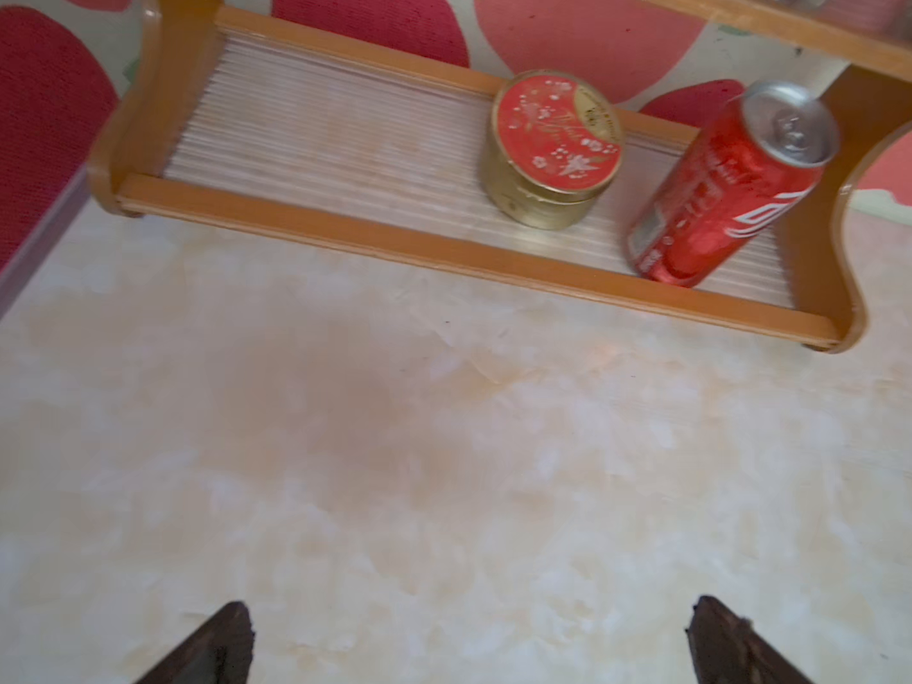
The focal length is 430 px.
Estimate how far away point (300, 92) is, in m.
0.333
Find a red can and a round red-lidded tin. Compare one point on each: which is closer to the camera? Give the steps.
Red can: at (723, 191), depth ≈ 23.5 cm
Round red-lidded tin: at (553, 149), depth ≈ 29.3 cm
Compare the depths: 23.5 < 29.3
Answer: red can
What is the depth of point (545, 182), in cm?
28.4
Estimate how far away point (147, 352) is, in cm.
23.4
